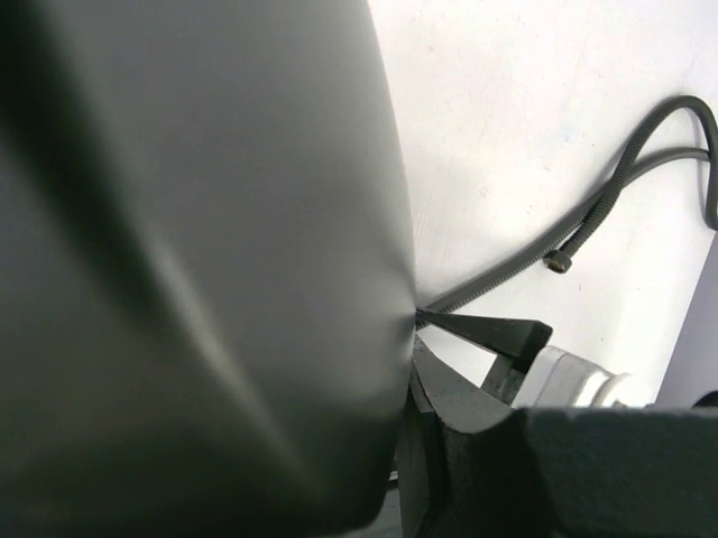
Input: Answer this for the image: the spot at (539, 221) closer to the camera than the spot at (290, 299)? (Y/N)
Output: N.
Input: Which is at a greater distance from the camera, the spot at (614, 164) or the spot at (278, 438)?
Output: The spot at (614, 164).
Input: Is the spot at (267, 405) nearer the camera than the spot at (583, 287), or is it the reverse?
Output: The spot at (267, 405).
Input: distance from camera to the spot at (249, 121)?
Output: Roughly 0.061 metres.
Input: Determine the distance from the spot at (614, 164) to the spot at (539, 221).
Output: Roughly 0.131 metres.
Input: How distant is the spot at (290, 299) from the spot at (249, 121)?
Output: Roughly 0.026 metres.
